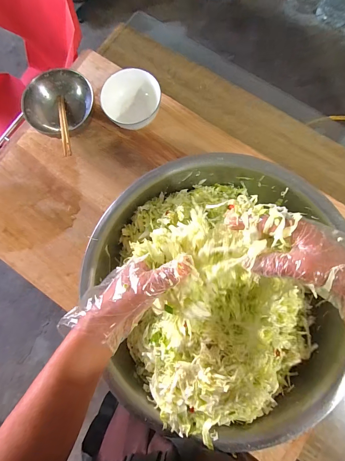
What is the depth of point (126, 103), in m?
0.602
